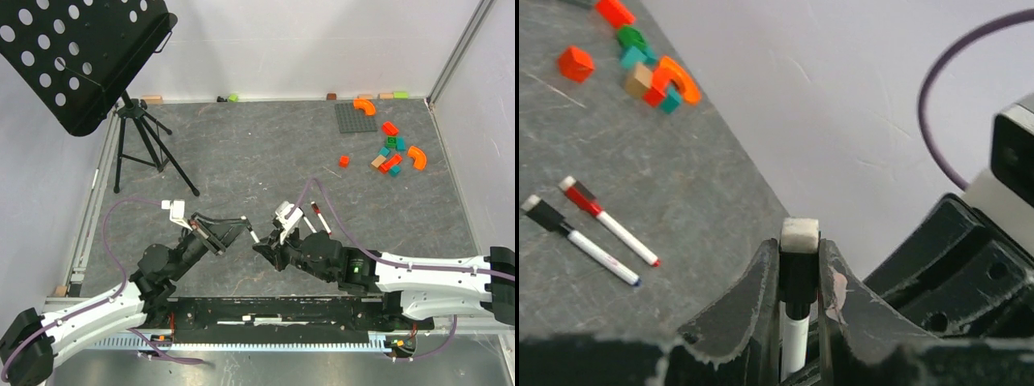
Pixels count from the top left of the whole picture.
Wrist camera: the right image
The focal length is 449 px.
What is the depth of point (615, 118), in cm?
52.3
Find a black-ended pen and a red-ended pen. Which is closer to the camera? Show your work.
Black-ended pen: pixel (580, 246), depth ≈ 36.4 cm
Red-ended pen: pixel (609, 223), depth ≈ 40.5 cm
Depths: 36.4 < 40.5
Closer to the camera: black-ended pen
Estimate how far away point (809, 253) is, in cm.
13.3
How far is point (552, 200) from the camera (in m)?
0.373
